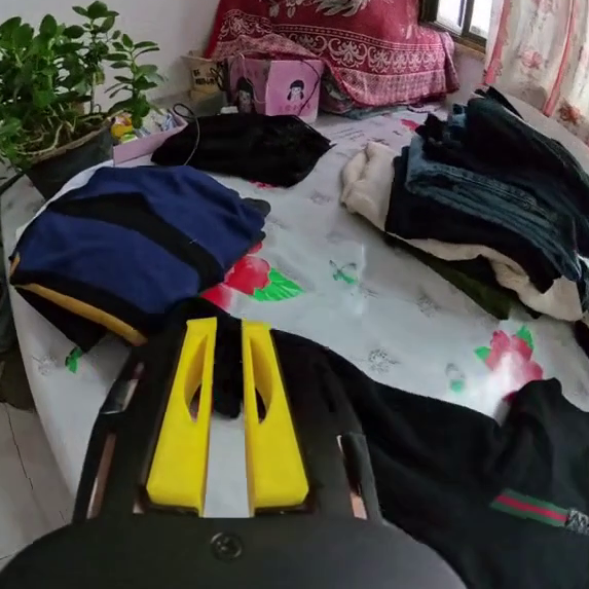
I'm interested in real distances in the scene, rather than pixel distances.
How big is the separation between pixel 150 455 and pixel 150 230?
0.328m

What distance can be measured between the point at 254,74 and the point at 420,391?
93.2 cm

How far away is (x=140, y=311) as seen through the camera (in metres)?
0.287

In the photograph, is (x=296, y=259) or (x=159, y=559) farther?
(x=296, y=259)

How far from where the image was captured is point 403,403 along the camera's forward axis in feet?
1.125

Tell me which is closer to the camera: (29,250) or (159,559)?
(159,559)

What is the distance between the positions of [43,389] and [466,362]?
2.035ft

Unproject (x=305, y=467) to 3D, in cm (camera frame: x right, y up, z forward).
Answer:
(0.4, -4.4, 6.6)

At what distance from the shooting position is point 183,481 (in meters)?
0.056

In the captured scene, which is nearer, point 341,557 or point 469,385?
point 341,557

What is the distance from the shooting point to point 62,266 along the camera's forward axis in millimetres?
281

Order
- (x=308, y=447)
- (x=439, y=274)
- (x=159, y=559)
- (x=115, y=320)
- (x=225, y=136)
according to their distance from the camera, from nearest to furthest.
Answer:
(x=159, y=559)
(x=308, y=447)
(x=115, y=320)
(x=439, y=274)
(x=225, y=136)

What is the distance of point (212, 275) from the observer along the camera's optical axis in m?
0.393

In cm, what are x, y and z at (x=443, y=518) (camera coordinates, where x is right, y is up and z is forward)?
(18.8, -24.6, 25.3)

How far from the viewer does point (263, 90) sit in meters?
0.769

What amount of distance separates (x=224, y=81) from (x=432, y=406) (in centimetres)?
112.2

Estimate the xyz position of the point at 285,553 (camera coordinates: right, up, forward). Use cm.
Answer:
(0.1, -4.9, 4.1)

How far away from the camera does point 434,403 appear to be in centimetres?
34.7

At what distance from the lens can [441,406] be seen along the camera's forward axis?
0.345 metres

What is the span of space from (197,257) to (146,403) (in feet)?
1.044

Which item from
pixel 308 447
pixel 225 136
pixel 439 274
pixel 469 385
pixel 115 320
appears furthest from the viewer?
pixel 225 136

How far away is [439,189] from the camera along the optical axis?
1.531 feet

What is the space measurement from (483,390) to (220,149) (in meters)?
0.730
